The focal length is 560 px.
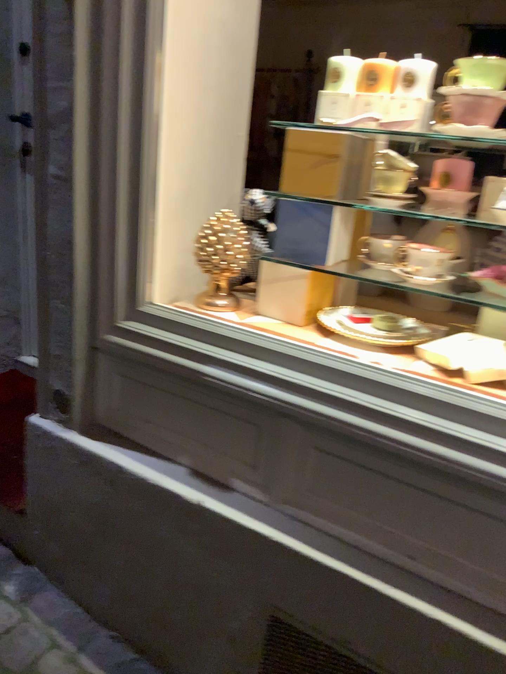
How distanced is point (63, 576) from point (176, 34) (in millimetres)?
1397

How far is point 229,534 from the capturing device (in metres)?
1.15

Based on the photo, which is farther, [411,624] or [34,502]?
[34,502]

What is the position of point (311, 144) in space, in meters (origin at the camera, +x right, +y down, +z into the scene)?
(0.13, -0.41, 1.24)

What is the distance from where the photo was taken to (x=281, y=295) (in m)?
1.36

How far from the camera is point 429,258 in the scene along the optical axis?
1.26m

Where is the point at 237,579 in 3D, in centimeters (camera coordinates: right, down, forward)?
(-3, 52, 116)

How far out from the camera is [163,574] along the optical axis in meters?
1.28

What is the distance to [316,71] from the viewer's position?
4.40m

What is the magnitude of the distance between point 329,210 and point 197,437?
0.60m

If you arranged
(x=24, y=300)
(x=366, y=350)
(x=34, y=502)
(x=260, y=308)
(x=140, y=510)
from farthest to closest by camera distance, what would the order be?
(x=24, y=300)
(x=34, y=502)
(x=260, y=308)
(x=140, y=510)
(x=366, y=350)

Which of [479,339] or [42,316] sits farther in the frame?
[42,316]

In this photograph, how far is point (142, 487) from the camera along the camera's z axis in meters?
1.25

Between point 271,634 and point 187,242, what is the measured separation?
0.94m

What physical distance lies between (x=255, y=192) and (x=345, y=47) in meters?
3.32

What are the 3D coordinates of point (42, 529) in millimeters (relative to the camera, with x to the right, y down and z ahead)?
(-570, 543, 1520)

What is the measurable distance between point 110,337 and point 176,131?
51cm

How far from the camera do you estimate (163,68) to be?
3.99ft

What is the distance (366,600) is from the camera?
3.31 ft

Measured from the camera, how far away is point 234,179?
162 centimetres

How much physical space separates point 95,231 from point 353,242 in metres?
0.61

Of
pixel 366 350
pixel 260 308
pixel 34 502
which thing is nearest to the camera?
pixel 366 350

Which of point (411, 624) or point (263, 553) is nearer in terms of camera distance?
point (411, 624)
